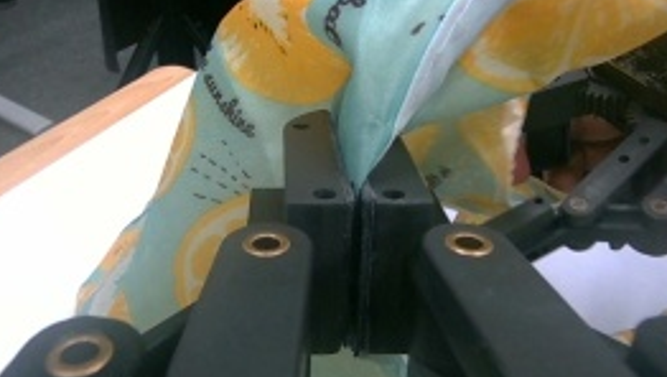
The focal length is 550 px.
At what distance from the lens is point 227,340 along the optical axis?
0.196 feet

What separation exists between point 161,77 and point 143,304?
43.0cm

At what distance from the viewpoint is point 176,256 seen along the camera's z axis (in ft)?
0.553

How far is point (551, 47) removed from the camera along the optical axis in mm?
112

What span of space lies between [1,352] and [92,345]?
298mm

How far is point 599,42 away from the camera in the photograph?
11.1cm

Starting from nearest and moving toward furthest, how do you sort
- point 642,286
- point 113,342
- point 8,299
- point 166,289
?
point 113,342
point 166,289
point 8,299
point 642,286

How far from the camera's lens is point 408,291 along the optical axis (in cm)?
8.8

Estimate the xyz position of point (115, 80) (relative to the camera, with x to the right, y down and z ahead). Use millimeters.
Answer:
(-714, -354, 1757)

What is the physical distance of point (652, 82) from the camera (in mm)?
197

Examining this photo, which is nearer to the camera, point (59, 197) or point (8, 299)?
point (8, 299)

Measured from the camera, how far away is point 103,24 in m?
1.423

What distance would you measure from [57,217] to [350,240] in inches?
14.07

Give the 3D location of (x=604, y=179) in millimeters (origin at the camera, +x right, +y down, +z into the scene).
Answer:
(87, -3, 183)

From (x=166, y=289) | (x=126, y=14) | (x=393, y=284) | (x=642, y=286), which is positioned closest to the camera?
(x=393, y=284)

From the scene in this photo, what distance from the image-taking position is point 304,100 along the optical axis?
13.1 cm

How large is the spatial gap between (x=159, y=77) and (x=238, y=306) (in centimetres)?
54.2

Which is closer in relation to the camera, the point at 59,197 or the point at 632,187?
the point at 632,187

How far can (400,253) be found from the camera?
0.289 feet

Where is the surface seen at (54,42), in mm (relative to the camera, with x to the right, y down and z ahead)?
(-1017, -534, 1932)

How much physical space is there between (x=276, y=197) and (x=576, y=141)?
17.4 cm

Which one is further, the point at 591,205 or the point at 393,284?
the point at 591,205

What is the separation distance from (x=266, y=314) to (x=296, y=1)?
3.33 inches
